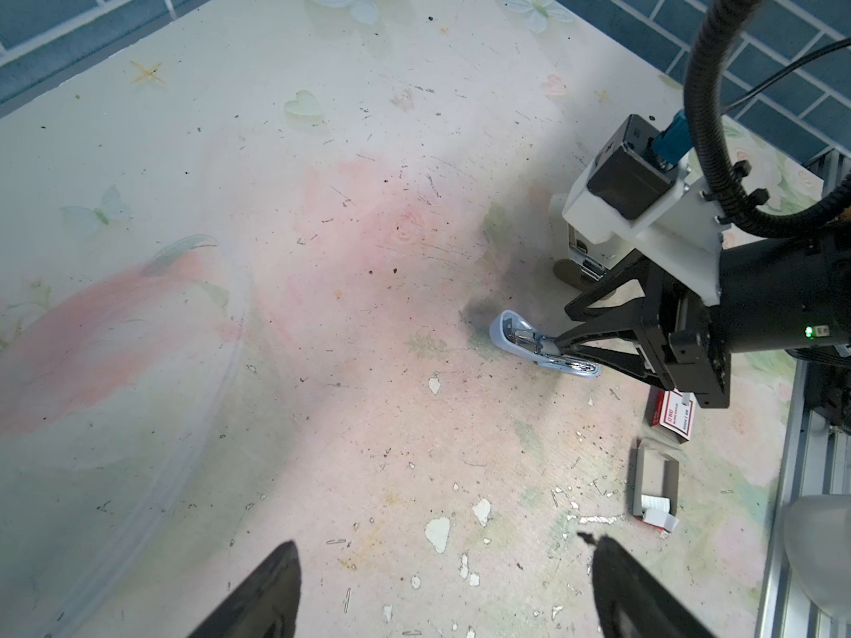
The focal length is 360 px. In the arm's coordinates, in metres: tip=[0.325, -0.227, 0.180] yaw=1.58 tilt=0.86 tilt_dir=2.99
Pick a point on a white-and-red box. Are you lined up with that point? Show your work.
White-and-red box: at (676, 406)
Spot straight below the gripper: (394, 522)
Gap right in the picture ≈ 0.238 m
Gap up in the picture ≈ 0.083 m
Picture right, in the arm's axes = (cos(yaw), sin(yaw)) = (cos(1.58), sin(1.58)) = (-0.009, 1.000)
Picture up, in the arm's axes = (-sin(yaw), cos(yaw)) = (-1.000, -0.009)
Move = gap right * picture right + gap up * picture up = 0.238 * (-0.009, 1.000) + 0.083 * (-1.000, -0.009) = (-0.085, 0.237) m
Target = tip + move = (0.325, -0.227) + (-0.085, 0.237) = (0.240, 0.010) m
Length of the move = sqrt((-0.085)^2 + 0.237^2) = 0.252 m
Lined up (within 0.02 m)? 0.252 >= 0.02, so no
